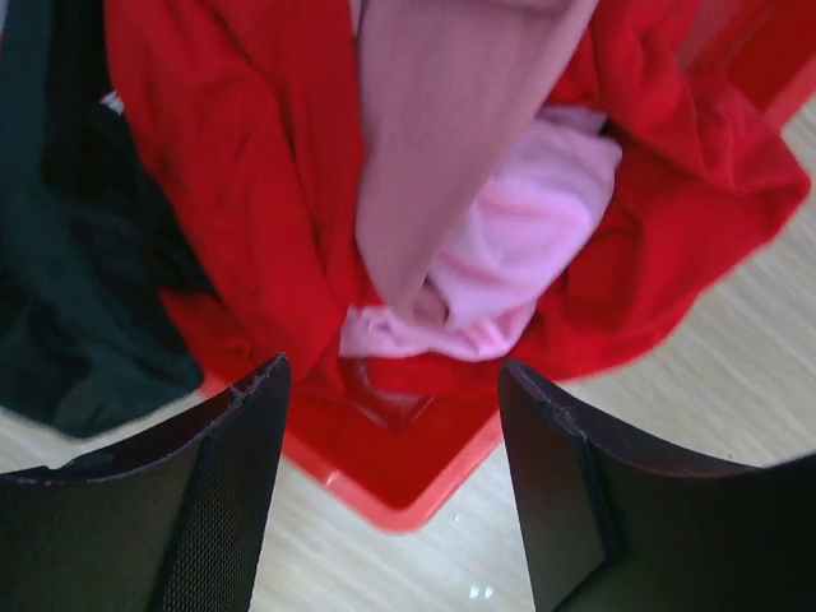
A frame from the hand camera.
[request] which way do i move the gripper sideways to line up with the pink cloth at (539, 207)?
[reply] Right
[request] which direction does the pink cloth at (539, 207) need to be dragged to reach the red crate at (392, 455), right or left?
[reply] Left
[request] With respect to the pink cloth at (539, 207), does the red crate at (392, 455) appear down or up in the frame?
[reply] Down
